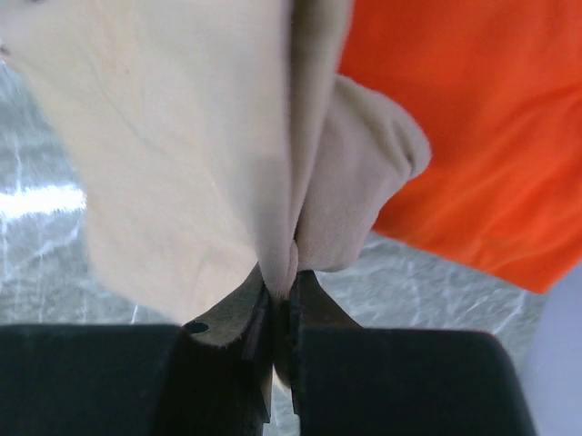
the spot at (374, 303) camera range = 36.2 cm
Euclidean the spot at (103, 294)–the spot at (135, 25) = 23.3 cm
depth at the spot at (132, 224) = 24.1 cm
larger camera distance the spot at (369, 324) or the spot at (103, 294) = The spot at (369, 324)
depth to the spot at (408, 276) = 35.3 cm
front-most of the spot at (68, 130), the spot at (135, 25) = The spot at (135, 25)
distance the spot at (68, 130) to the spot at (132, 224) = 7.2 cm
